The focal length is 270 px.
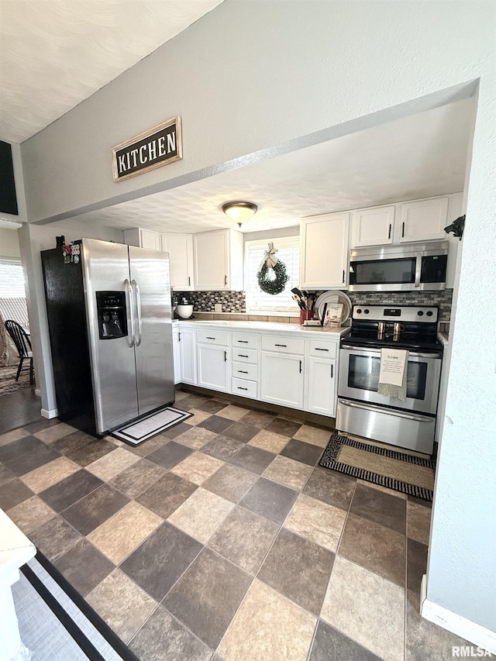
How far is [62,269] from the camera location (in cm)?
257

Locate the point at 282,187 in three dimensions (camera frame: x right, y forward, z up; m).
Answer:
(0.28, 2.19, 1.14)

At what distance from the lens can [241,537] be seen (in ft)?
5.04

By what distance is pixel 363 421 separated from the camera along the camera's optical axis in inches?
98.3

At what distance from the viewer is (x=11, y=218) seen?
2535 mm

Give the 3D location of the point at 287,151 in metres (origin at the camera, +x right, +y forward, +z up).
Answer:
(0.19, 1.29, 0.85)

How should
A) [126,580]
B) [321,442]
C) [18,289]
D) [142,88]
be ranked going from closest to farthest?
[126,580]
[142,88]
[321,442]
[18,289]

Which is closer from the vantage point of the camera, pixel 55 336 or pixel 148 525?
pixel 148 525

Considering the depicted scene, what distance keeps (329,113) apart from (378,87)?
0.18 meters

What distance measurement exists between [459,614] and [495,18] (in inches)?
82.6

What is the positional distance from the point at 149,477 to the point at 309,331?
73.8 inches

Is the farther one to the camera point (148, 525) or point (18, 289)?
point (18, 289)

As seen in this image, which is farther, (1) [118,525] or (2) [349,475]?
(2) [349,475]

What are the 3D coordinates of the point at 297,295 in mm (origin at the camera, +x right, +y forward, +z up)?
(598, 3326, 424)

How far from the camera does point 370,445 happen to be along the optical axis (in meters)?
2.45

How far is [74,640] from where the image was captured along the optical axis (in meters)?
1.08

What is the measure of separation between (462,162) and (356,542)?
2.38 metres

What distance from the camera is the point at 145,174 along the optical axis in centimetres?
167

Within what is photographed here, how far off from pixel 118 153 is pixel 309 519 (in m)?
2.56

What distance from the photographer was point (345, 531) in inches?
62.0

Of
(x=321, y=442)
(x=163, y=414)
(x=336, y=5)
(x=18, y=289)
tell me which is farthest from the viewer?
(x=18, y=289)

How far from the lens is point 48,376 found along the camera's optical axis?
9.65 feet

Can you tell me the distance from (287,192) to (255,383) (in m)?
1.97
